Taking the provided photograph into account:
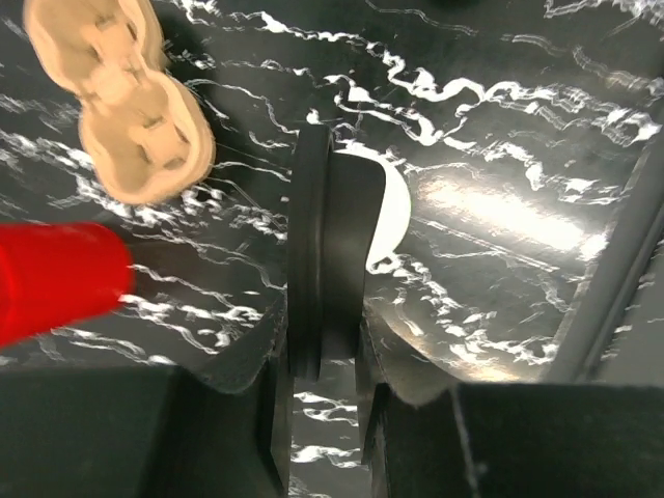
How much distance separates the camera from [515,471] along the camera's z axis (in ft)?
0.097

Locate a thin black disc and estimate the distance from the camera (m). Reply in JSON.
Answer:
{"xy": [323, 239], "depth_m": 0.104}

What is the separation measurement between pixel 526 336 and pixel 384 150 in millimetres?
220

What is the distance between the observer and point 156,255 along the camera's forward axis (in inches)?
17.11

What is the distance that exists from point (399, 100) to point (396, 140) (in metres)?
0.037

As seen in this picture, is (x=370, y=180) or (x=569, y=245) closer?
(x=370, y=180)

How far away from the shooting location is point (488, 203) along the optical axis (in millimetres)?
372

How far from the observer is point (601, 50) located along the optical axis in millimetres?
345

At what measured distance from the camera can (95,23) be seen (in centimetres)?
38.7

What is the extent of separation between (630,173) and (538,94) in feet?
0.345

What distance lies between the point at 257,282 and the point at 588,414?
1.304ft

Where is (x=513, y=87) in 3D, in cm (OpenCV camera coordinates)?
(16.1, -14.8, 35.9)

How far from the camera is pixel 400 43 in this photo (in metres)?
0.372

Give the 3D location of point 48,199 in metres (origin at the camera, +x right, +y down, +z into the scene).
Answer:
(-0.322, -0.060, 0.452)

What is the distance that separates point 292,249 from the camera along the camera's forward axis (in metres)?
0.101

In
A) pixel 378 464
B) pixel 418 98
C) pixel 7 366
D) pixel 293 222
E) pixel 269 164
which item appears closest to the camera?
pixel 378 464

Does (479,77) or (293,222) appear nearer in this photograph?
(293,222)

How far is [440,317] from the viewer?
38.9 centimetres
